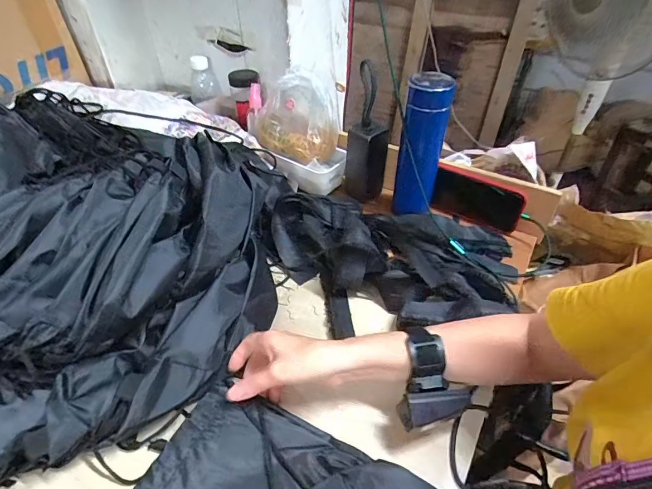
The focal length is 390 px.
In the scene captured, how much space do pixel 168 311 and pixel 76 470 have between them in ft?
0.56

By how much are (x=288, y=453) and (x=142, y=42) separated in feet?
2.57

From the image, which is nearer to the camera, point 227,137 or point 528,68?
point 227,137

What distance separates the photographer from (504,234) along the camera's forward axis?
60.8cm

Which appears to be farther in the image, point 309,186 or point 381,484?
point 309,186

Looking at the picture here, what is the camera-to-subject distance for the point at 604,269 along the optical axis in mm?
585

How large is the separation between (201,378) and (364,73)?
0.46 meters

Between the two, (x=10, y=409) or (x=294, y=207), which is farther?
(x=294, y=207)

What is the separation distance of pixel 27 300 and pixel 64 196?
111 mm

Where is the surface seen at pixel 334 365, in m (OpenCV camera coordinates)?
(0.008, 0.116, 0.378)

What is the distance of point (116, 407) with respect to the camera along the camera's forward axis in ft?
1.26

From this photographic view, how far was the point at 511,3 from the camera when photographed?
1265 mm

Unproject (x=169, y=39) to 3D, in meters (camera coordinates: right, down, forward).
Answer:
(-0.300, -0.393, 0.755)

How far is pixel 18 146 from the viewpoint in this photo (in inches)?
20.65

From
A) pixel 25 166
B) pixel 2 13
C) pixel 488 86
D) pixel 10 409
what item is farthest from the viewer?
pixel 488 86

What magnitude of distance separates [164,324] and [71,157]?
0.31 meters

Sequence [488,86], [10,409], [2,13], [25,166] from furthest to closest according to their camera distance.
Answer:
[488,86] → [2,13] → [25,166] → [10,409]

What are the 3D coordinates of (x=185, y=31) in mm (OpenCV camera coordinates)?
(-259, -394, 729)

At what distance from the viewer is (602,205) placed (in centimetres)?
161.1

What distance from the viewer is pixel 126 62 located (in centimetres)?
80.2

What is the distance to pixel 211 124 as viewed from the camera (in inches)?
25.66

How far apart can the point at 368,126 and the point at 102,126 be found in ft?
1.31

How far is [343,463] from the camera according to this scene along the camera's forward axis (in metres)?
0.39
